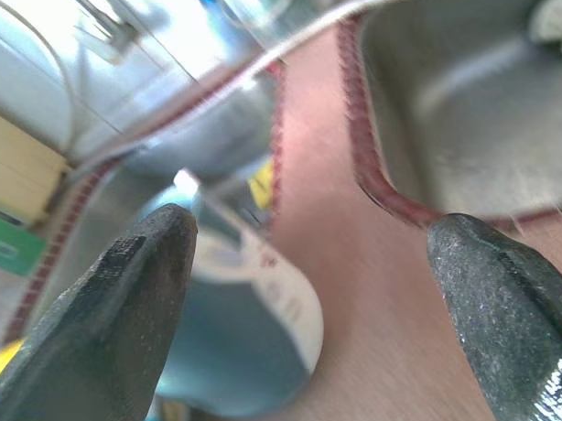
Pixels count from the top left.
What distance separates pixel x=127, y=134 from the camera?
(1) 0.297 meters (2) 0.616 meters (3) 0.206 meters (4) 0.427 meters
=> 2
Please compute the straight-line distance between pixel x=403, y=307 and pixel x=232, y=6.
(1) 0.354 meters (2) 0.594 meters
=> 1
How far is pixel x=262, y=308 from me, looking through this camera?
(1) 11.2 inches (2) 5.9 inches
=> 2
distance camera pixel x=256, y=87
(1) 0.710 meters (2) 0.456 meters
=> 2
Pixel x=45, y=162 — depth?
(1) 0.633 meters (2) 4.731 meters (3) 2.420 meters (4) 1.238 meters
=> 1
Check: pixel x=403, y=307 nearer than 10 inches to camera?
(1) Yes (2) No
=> 1
